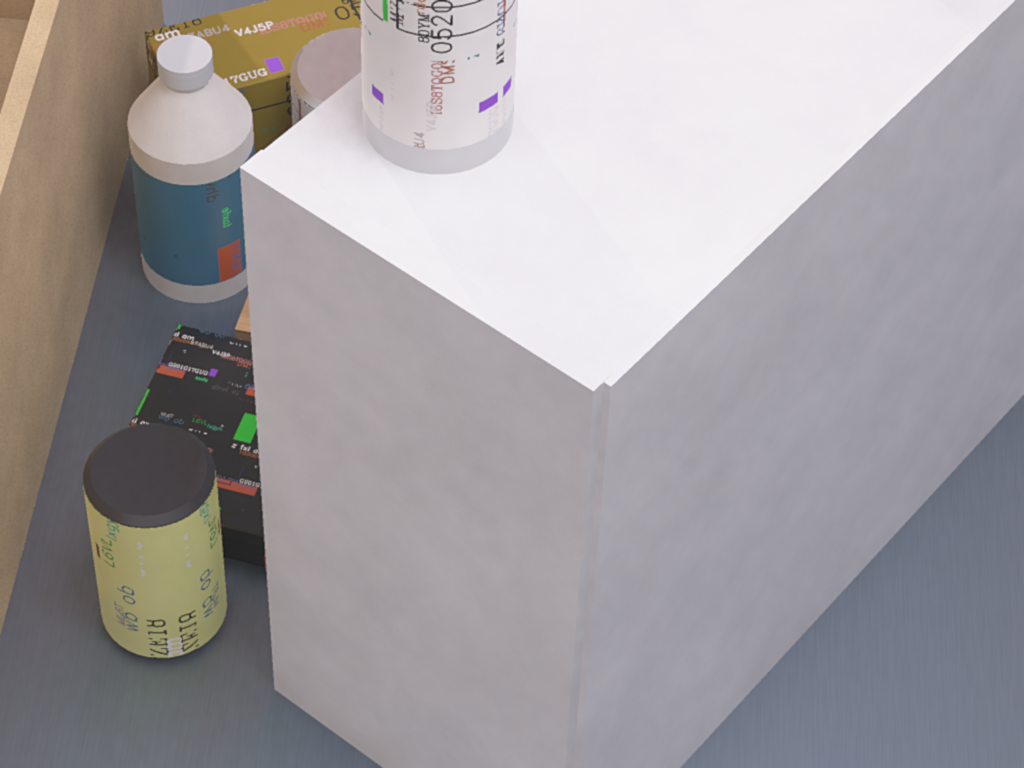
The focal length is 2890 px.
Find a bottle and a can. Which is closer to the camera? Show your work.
Bottle: at (190, 175), depth: about 159.0 cm
Can: at (156, 539), depth: about 142.8 cm
Compare the depths: 142.8 < 159.0
Closer to the camera: can
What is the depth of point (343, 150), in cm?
121.2
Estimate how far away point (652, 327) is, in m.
1.153
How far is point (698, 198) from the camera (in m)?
1.199
